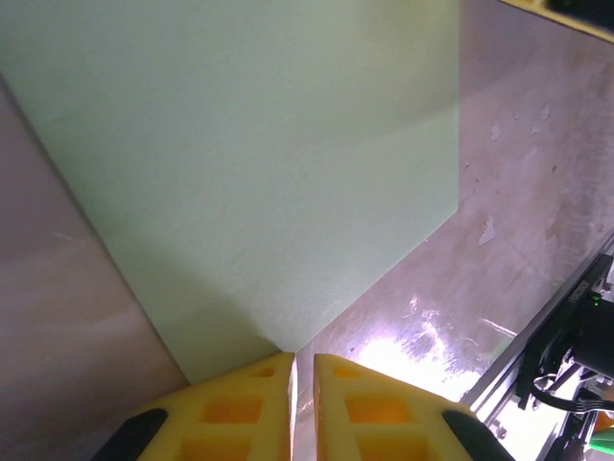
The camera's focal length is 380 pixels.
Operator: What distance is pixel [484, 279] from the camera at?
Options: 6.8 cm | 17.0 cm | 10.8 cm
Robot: 17.0 cm
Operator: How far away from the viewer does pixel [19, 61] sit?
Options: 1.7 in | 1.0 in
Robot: 1.7 in
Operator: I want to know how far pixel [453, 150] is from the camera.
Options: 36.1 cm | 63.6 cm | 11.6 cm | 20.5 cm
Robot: 11.6 cm
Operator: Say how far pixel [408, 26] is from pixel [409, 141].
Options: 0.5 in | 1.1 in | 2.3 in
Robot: 1.1 in
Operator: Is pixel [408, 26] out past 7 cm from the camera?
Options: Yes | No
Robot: Yes
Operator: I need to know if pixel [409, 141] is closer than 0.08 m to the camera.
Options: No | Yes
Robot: No
